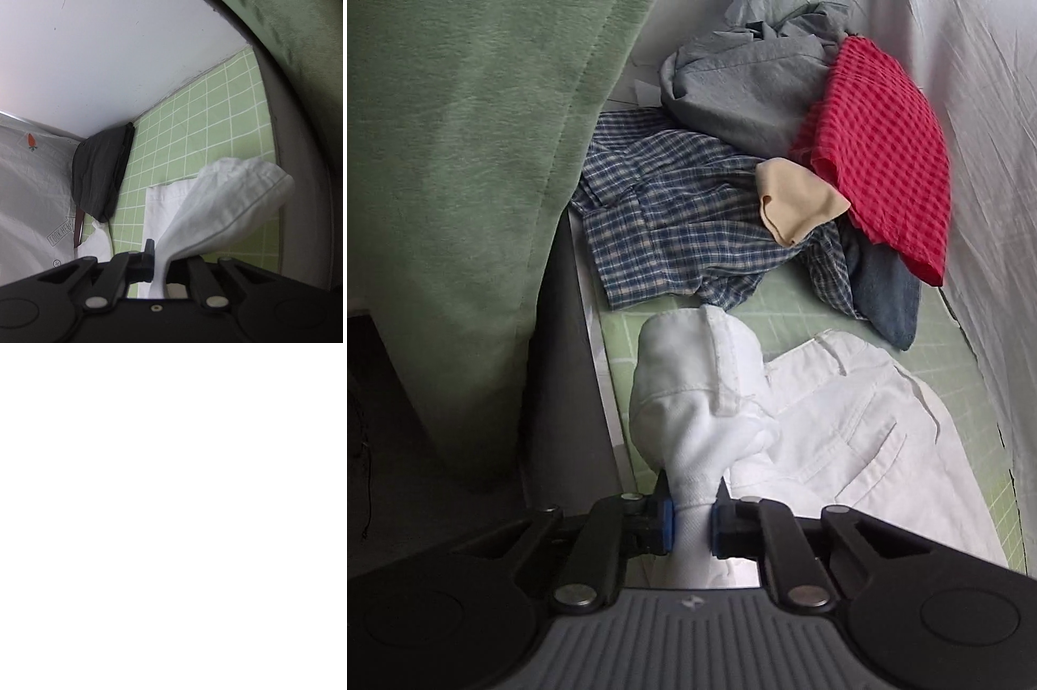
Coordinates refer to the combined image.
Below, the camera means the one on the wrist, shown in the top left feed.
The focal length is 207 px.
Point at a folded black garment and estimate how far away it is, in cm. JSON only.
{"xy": [98, 171], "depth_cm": 53.1}
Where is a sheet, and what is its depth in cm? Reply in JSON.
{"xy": [209, 116], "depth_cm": 30.8}
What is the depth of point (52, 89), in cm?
42.9
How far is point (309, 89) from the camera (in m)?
0.261
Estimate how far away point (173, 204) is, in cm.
32.6
